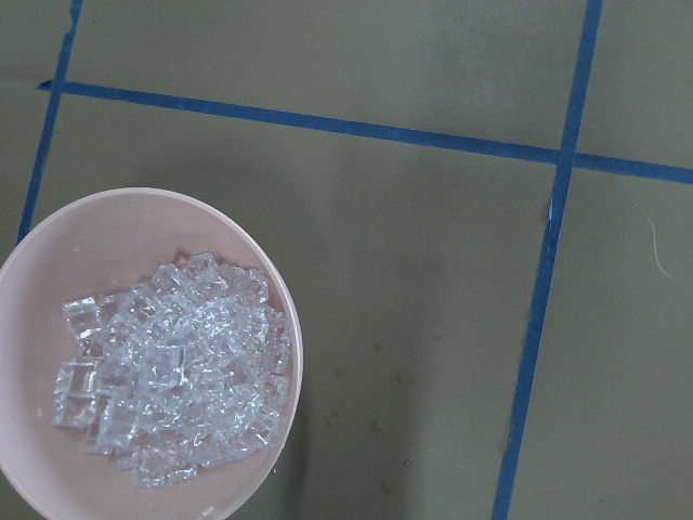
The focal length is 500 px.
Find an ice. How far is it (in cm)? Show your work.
Location: (174, 385)
Edge pixels: (137, 285), (206, 467)
Size in pixels = sqrt((206 - 137)**2 + (467 - 285)**2) = 195 px
Physical size ~ 13.0 cm
Distance from the camera = focal length * physical size / size in pixels = 500 * 13.0 / 195 = 33.3 cm
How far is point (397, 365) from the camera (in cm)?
35.3
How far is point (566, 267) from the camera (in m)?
0.34
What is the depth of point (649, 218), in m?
0.33
